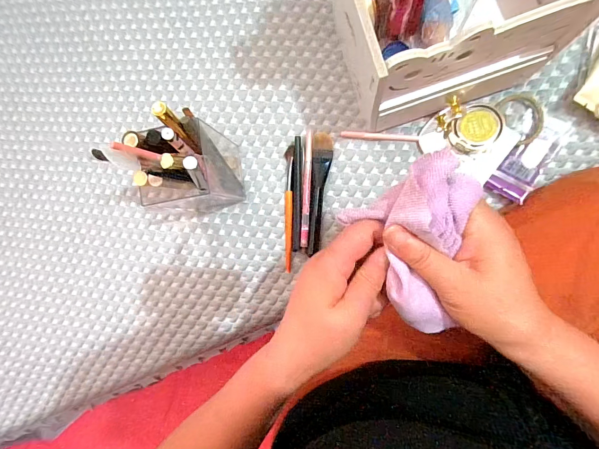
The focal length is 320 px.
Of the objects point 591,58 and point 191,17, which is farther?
point 191,17

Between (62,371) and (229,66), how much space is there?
0.476m

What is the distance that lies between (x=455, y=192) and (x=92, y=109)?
47.1 cm

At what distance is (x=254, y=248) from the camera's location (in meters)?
0.390

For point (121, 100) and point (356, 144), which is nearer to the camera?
point (356, 144)

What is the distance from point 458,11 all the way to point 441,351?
33.4 centimetres

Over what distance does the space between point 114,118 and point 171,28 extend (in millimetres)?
142

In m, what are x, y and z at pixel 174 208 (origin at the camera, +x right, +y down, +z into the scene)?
(-0.162, -0.021, 0.412)

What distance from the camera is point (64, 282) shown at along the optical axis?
0.439m

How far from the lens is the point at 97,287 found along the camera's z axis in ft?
1.399

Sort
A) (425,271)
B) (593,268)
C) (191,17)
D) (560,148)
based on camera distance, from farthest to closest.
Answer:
1. (191,17)
2. (560,148)
3. (593,268)
4. (425,271)

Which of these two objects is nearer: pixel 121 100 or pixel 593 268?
pixel 593 268

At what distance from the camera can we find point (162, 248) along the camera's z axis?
0.409 m

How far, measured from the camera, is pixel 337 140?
1.248ft

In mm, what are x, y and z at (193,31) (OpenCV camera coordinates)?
(-137, -251, 412)

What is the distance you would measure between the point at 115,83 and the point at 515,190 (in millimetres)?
516

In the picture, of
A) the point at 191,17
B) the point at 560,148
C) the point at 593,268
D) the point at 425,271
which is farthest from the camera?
the point at 191,17

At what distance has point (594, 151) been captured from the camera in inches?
13.32

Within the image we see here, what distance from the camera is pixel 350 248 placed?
0.233 metres

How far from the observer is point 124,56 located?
1.407 feet

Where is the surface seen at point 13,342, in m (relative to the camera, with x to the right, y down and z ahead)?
(-0.412, 0.170, 0.455)

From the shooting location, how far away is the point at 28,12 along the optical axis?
0.460 metres

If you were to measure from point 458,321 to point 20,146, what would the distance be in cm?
60.3
